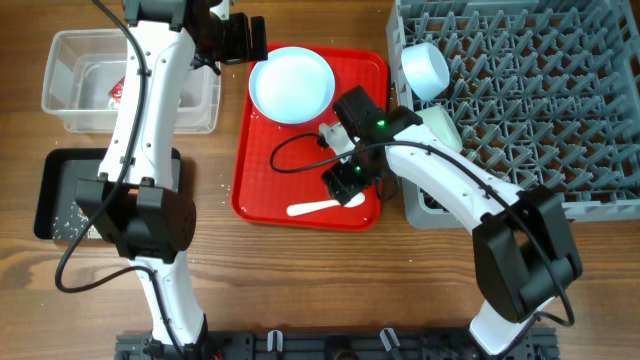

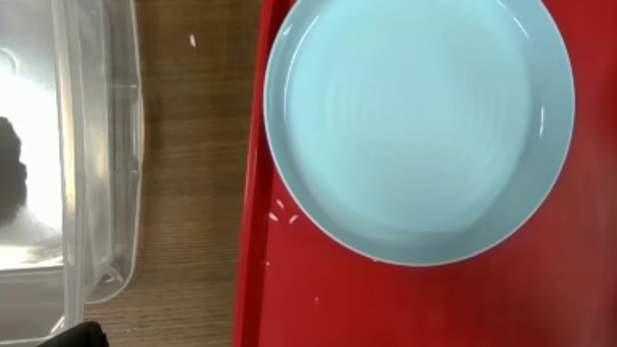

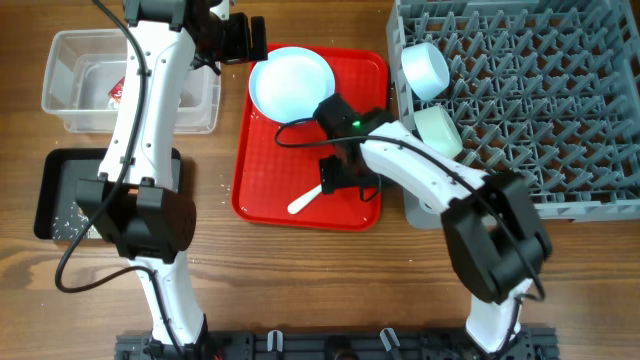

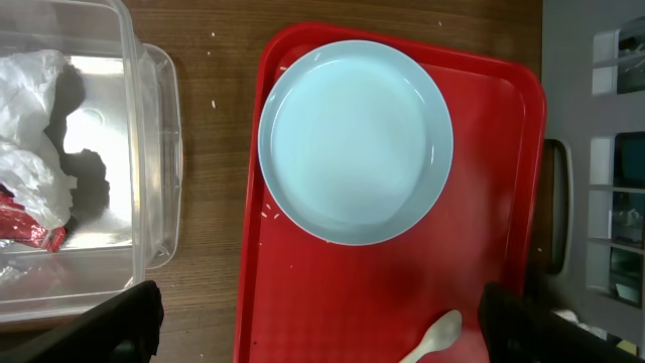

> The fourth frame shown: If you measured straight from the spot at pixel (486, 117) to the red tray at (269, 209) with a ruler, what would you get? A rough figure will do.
248mm
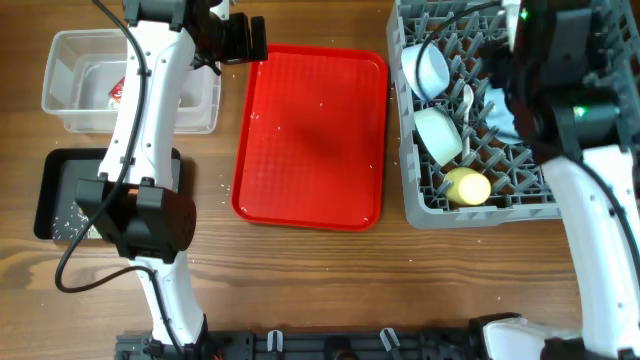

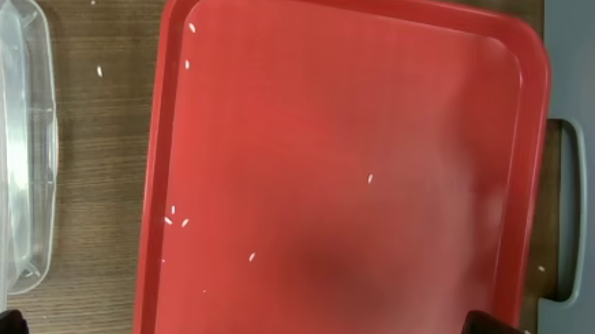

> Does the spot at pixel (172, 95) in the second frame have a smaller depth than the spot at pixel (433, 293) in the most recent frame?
Yes
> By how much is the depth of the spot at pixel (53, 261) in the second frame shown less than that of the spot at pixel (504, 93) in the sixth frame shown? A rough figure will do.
78mm
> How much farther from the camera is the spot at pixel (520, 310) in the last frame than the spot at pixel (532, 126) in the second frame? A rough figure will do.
71mm
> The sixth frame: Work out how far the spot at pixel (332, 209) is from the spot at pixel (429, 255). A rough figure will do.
92mm
